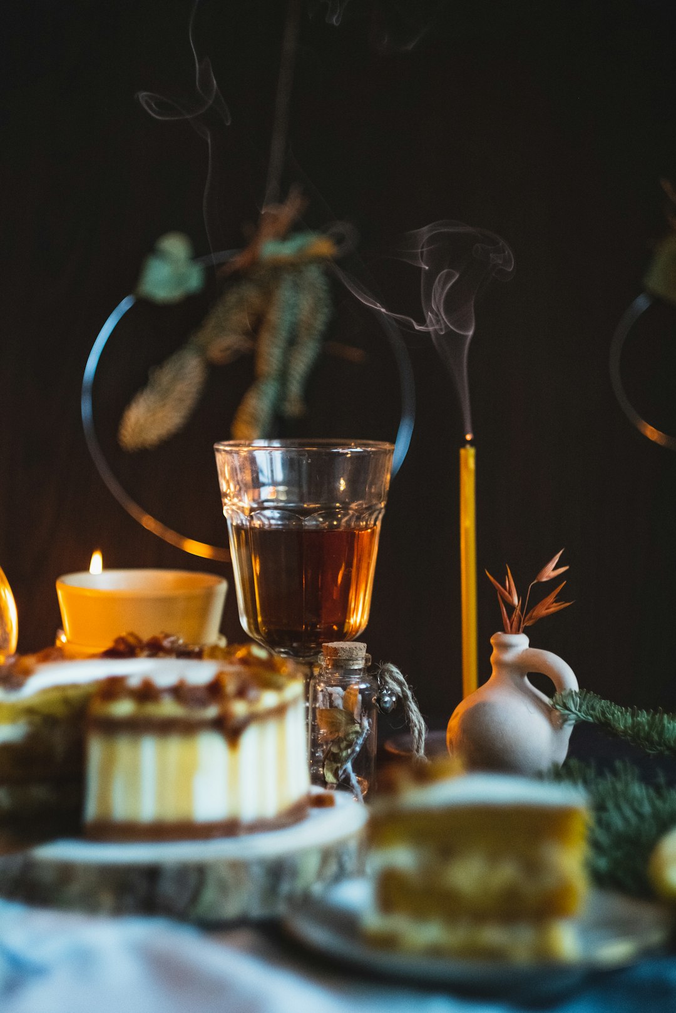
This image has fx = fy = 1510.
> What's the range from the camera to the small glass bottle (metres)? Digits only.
0.700
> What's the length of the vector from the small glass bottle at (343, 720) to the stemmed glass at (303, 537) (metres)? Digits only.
0.101
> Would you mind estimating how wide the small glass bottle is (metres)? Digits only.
0.031
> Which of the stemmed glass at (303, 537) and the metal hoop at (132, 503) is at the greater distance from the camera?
metal hoop
